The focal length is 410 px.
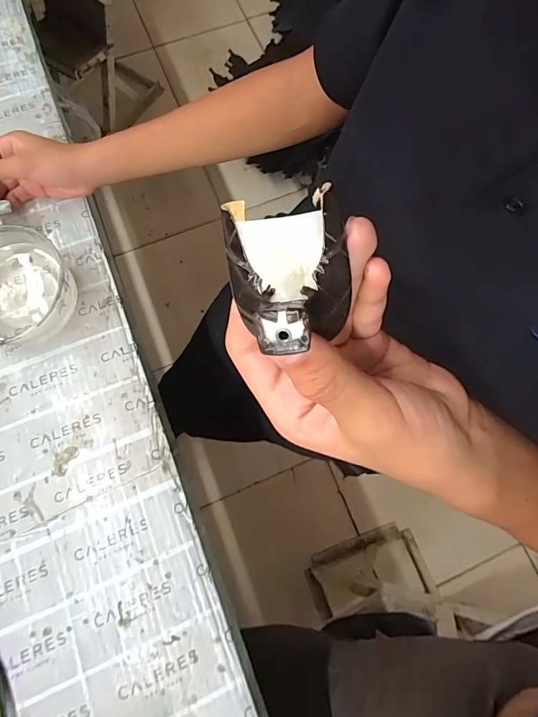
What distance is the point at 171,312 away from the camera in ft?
4.24

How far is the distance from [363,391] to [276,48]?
5.490ft

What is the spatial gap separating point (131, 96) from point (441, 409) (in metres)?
1.58

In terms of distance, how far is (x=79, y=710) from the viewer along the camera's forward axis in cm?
40.2

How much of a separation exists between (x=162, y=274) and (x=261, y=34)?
109.5 centimetres

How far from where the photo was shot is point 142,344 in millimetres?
1256

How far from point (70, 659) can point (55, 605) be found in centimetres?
4.2

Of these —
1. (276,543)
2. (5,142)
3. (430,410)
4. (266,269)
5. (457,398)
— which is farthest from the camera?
(276,543)

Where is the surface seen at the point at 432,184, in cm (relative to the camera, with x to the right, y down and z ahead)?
(9.6, -10.5, 23.2)

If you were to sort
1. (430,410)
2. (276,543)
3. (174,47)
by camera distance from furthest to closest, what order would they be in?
(174,47) → (276,543) → (430,410)

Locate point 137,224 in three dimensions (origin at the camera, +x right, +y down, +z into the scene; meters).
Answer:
(-0.440, -0.459, 1.266)

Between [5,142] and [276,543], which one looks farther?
[276,543]

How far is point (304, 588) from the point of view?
123.6 cm

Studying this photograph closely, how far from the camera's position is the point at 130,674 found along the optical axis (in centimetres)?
40.6

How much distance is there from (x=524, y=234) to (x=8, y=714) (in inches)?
20.69

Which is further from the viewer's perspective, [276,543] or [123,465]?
[276,543]

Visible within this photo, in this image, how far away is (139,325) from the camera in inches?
49.59

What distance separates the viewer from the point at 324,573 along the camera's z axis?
1226 millimetres

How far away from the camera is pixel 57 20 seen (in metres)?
1.06

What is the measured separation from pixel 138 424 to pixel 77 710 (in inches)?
8.95

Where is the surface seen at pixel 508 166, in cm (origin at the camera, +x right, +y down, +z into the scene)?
(11.1, -9.2, 18.4)

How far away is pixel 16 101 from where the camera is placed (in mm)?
445

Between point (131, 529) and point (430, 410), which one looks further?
point (131, 529)
